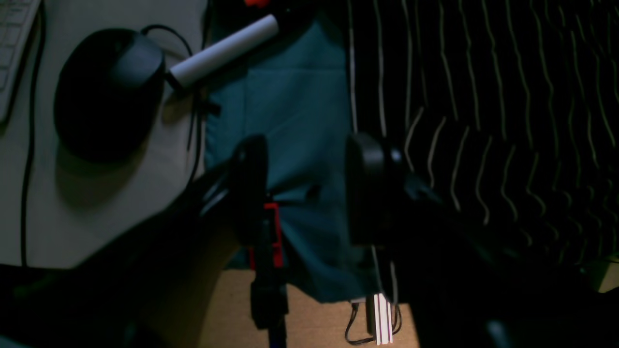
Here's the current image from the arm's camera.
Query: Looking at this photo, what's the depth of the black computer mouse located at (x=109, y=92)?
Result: approx. 199mm
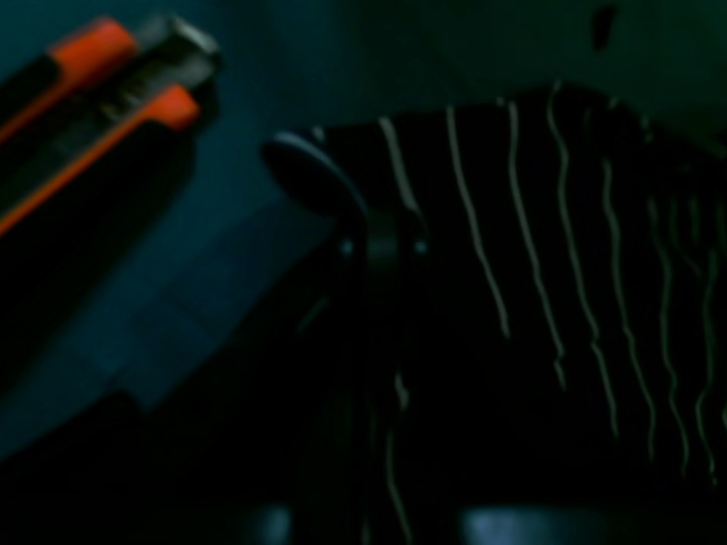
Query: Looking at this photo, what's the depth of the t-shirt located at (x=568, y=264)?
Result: approx. 187mm
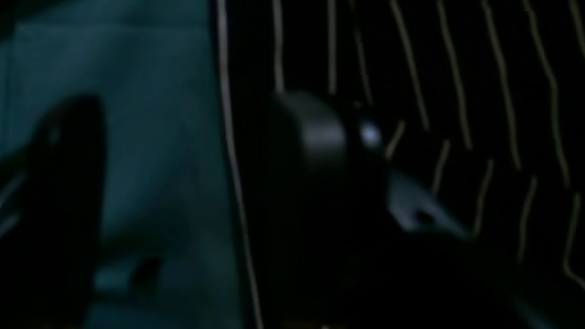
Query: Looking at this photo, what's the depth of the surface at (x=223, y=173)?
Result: approx. 248mm
